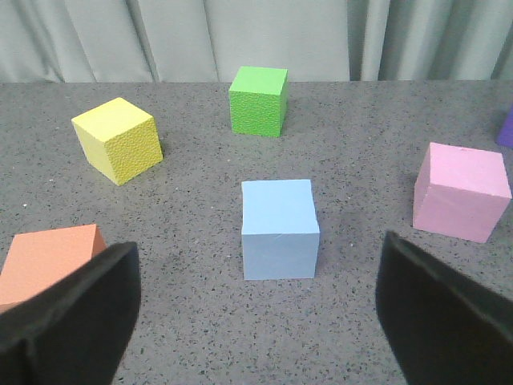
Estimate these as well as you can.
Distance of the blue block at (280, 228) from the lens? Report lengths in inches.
11.7
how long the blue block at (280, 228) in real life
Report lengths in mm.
84
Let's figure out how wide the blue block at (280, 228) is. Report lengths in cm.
5.8
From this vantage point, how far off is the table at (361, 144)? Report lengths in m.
0.468
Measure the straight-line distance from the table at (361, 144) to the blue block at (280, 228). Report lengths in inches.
8.5
